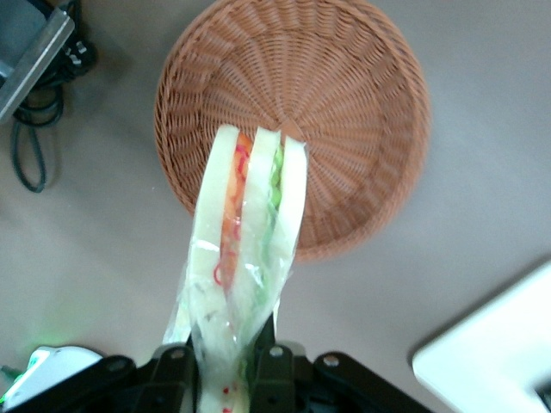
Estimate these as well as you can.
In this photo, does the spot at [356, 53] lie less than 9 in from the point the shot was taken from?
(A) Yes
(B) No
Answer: B
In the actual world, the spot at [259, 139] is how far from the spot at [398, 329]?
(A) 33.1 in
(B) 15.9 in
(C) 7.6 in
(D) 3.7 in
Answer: B
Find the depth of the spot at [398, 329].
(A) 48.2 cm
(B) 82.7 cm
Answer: A
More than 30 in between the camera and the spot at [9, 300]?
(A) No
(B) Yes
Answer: A
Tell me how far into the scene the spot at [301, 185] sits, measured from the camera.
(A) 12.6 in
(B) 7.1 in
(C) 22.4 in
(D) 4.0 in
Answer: B
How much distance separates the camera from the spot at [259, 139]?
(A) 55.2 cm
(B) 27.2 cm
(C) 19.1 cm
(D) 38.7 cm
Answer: C
